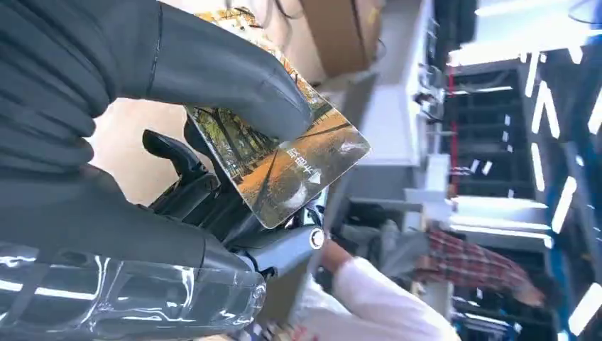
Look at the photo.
| farther of point (370, 207) and point (358, 73) | point (370, 207) |
| est. distance point (134, 119) to point (120, 111) | 1.9cm |
| estimated 3D distance, point (358, 73) to point (370, 207) | 230.1cm |
